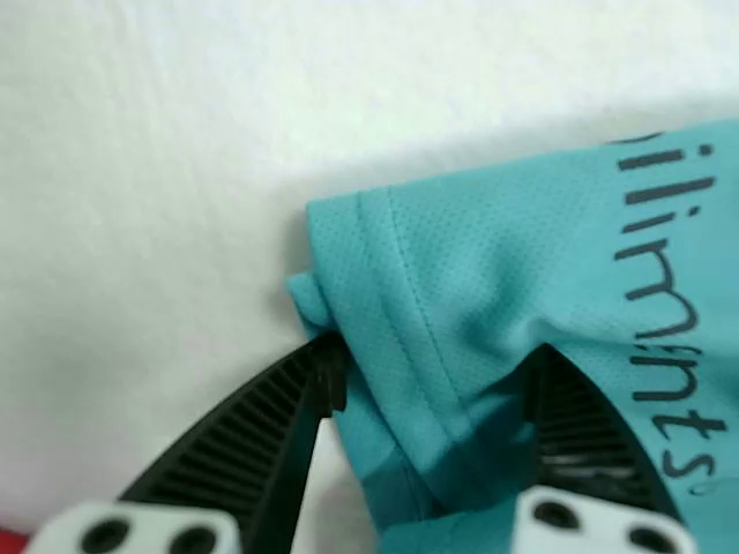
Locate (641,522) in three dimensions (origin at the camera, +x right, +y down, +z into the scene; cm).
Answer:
(3.6, 3.2, 6.8)

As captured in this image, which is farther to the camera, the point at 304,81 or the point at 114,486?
the point at 114,486

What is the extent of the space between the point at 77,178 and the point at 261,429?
0.08m

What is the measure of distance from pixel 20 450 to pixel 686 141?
174mm

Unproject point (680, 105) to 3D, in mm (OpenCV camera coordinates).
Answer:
(70, -38, 117)

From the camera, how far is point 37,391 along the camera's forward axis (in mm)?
137

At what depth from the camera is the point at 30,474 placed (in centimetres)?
14.3

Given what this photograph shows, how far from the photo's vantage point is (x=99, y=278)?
0.13m

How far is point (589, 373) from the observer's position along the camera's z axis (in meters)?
0.11

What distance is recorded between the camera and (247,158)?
0.12 metres

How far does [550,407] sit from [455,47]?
78mm

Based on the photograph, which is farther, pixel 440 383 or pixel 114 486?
pixel 114 486

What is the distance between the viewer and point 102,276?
12.8 centimetres

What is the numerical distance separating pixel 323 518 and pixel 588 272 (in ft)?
0.33

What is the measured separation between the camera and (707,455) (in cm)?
11.7

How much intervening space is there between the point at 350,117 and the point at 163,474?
0.08m

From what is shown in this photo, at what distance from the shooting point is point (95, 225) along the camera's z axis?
0.408ft

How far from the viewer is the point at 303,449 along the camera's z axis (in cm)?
9.7

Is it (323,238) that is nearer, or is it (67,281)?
(323,238)

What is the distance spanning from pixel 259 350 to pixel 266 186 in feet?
0.14

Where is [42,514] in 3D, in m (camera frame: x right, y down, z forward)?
(-0.092, 0.067, 0.147)
